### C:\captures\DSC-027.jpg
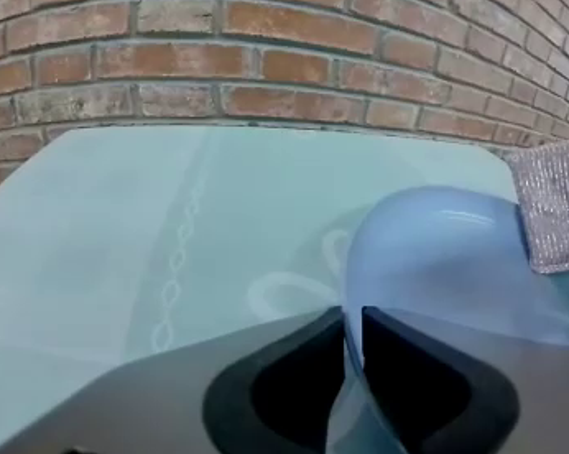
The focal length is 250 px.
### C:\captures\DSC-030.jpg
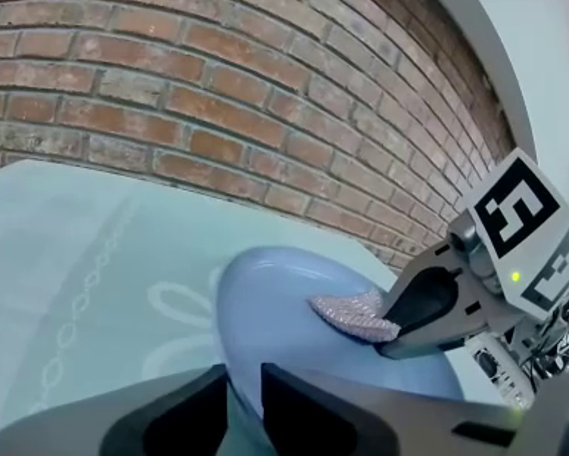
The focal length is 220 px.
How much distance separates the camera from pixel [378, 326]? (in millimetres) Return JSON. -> {"answer_mm": 189}
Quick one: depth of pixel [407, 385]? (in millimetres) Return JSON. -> {"answer_mm": 157}
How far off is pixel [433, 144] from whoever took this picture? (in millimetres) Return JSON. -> {"answer_mm": 608}
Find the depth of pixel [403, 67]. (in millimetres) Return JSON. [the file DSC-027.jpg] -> {"answer_mm": 327}
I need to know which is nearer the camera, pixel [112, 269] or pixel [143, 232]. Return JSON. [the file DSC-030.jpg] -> {"answer": "pixel [112, 269]"}
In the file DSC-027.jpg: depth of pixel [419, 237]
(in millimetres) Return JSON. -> {"answer_mm": 162}
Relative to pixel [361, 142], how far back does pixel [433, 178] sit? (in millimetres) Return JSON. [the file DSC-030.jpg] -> {"answer_mm": 154}
